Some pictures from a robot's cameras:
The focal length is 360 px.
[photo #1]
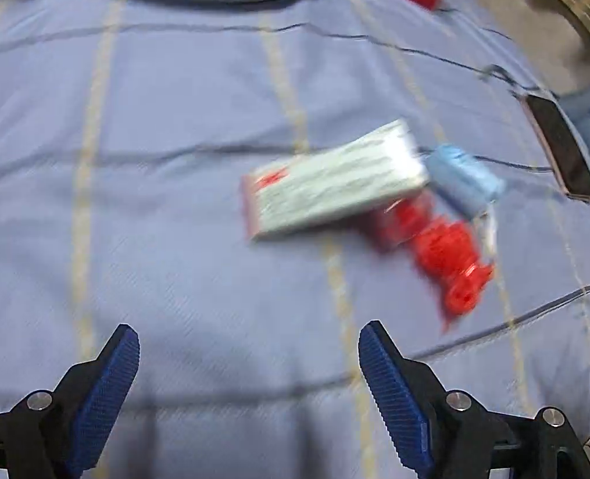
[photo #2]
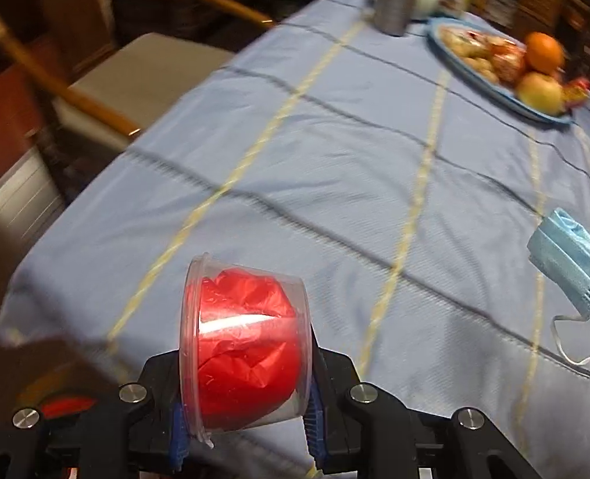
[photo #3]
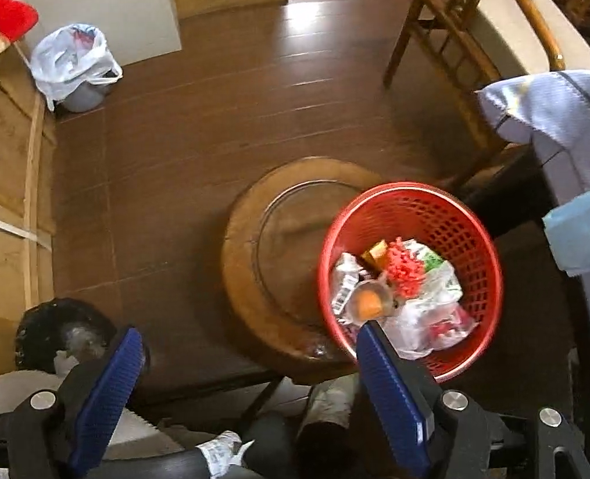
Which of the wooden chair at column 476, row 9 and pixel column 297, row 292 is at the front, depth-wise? Pixel column 297, row 292.
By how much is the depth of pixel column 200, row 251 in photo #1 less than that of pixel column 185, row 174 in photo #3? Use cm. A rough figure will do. 76 cm.
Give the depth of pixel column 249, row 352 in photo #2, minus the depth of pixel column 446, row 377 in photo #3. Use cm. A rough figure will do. -23 cm.
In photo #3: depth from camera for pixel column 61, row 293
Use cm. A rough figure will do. 83 cm.
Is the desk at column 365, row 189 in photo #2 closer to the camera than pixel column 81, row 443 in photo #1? No.
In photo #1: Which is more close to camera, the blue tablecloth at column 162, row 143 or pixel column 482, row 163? The blue tablecloth at column 162, row 143.
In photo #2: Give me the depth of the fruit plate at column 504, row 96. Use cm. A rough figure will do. 44 cm.
